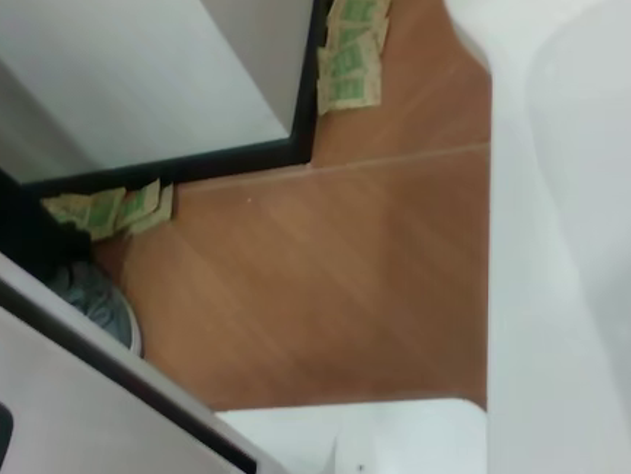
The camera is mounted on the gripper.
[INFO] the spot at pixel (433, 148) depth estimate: 1.5 m
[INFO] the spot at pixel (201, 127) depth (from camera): 1.6 m
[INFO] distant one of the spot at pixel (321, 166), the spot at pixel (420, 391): The spot at pixel (321, 166)
